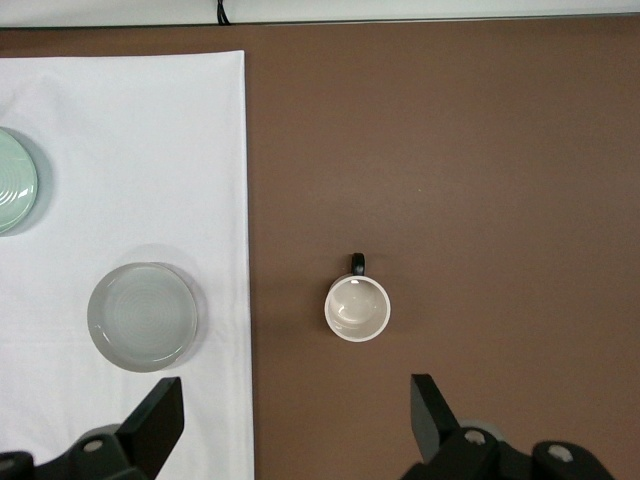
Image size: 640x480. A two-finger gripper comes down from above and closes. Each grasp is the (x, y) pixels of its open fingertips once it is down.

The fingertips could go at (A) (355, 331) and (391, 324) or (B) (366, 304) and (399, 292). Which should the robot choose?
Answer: B

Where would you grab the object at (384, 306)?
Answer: [[365, 311], [381, 344]]

